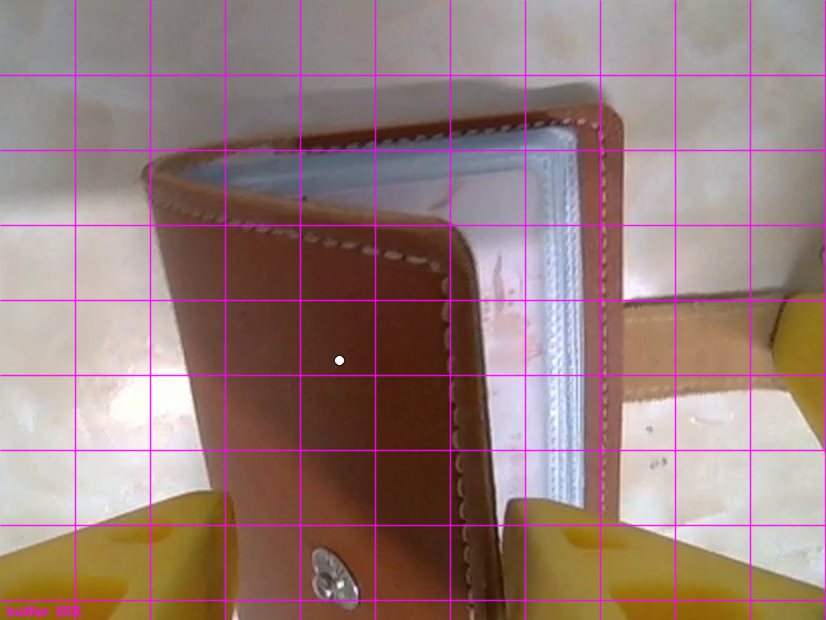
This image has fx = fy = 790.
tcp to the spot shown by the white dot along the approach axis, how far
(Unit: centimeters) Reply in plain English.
Something like 1.2 cm.
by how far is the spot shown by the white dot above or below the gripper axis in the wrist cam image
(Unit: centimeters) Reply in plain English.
Around 1.6 cm up, I think.
